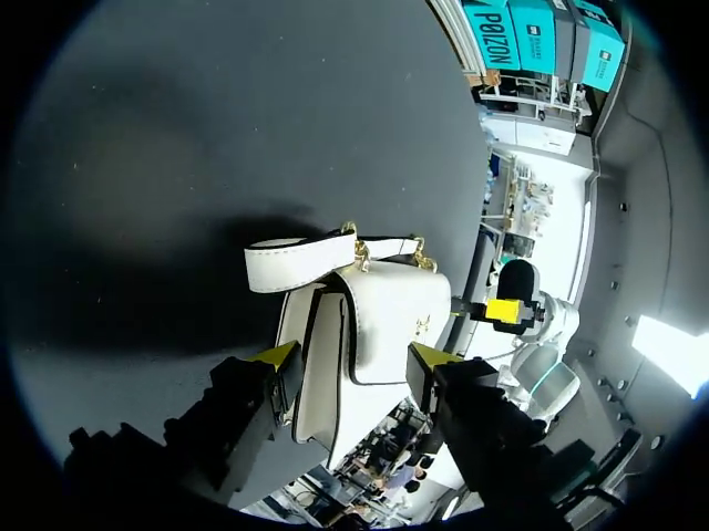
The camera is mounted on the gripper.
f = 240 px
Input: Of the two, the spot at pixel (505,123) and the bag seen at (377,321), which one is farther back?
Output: The spot at pixel (505,123), it's more distant.
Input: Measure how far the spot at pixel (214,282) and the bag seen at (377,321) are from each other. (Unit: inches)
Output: Close to 3.7 in.
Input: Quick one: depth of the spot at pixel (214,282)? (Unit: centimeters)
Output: Somewhere near 10.0 cm.
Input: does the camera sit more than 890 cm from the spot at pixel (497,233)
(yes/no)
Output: no
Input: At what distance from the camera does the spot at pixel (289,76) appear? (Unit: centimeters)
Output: Roughly 9.7 cm.
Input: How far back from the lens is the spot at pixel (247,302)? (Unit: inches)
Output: Roughly 4.7 in from the viewpoint.
